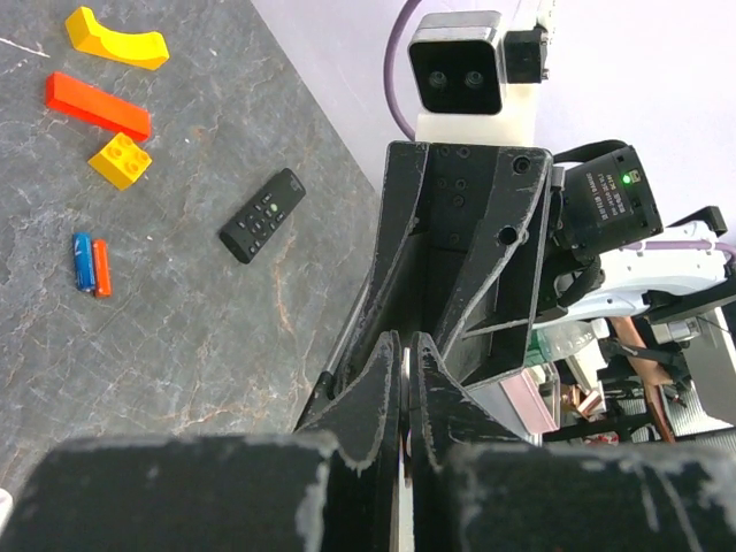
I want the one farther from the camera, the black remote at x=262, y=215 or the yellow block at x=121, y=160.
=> The black remote.
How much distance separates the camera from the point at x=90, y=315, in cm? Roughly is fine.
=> About 37 centimeters.
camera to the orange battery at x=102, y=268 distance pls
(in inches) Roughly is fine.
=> About 15 inches.
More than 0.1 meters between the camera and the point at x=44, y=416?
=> Yes.
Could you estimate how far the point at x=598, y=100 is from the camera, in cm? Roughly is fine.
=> About 66 centimeters.
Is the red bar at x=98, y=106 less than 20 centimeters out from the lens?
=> No.
